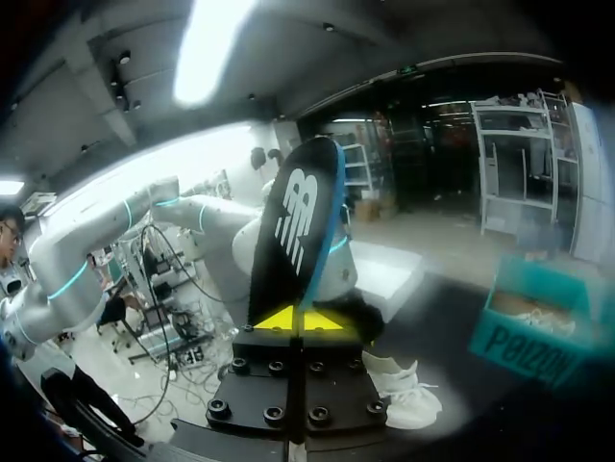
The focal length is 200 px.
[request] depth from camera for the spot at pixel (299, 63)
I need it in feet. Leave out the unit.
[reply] 9.1
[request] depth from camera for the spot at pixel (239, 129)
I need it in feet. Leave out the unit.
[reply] 13.8
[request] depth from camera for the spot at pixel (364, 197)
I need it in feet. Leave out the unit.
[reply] 11.7
